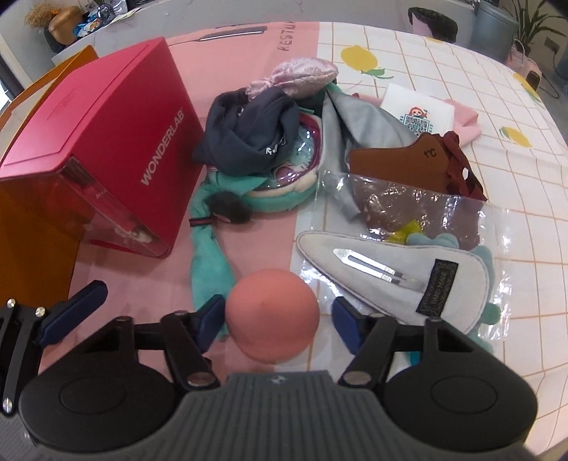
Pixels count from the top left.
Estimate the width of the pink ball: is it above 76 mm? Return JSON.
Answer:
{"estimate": false}
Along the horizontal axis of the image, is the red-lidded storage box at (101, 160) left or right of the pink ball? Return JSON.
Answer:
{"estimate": "left"}
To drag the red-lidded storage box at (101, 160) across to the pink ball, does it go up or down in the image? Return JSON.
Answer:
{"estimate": "down"}
